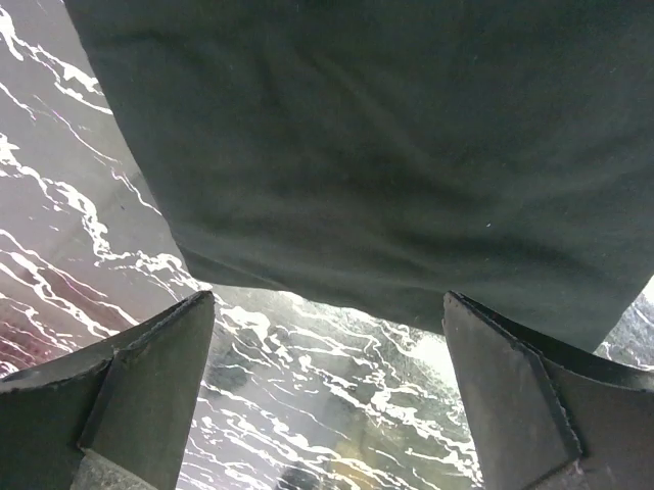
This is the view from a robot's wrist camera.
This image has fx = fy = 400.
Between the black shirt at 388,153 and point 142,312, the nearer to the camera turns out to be the black shirt at 388,153.
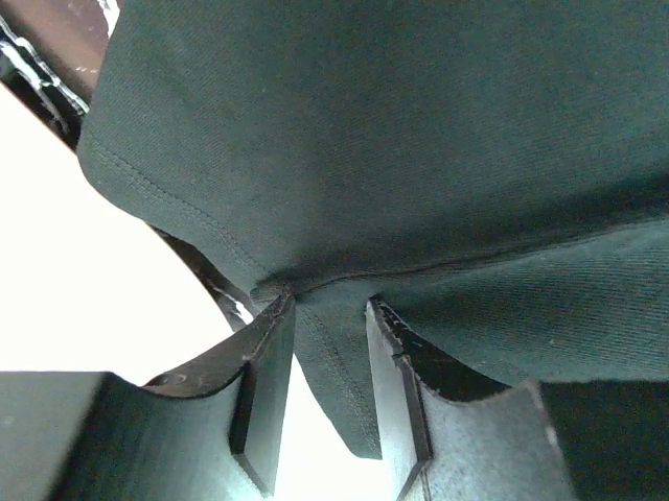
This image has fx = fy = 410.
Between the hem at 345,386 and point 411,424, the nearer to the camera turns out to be point 411,424.
